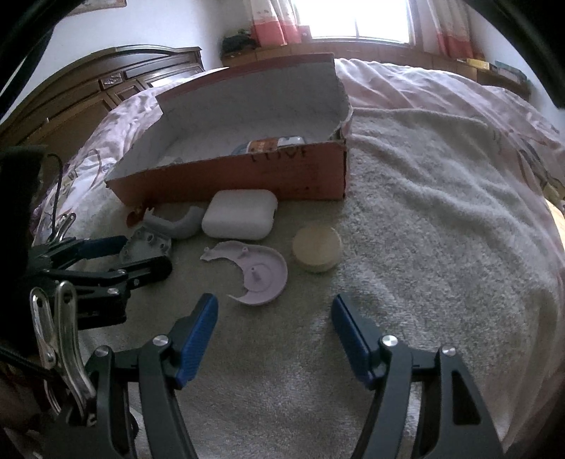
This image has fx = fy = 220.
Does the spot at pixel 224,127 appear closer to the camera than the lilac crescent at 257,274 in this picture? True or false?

false

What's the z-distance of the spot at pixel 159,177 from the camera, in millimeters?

178 mm

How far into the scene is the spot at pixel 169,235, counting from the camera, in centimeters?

17.1 cm

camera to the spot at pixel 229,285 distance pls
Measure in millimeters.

143 mm

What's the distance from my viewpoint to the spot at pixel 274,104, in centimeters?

25.0 cm

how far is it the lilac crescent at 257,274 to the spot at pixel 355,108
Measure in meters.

0.259 m

